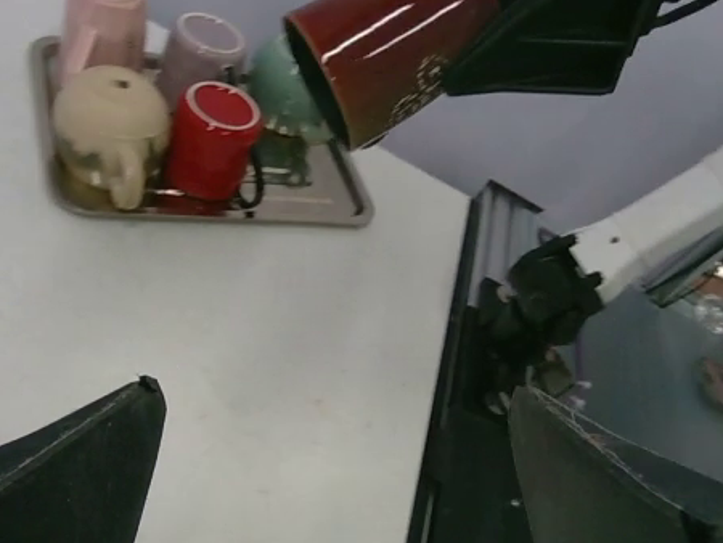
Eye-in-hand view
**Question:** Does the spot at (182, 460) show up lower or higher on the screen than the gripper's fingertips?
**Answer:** Lower.

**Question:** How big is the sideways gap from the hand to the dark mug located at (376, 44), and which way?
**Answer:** Right by 0.5 inches.

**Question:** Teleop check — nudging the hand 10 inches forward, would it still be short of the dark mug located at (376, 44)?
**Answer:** No.

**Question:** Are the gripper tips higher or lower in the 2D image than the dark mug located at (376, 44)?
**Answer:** Lower.

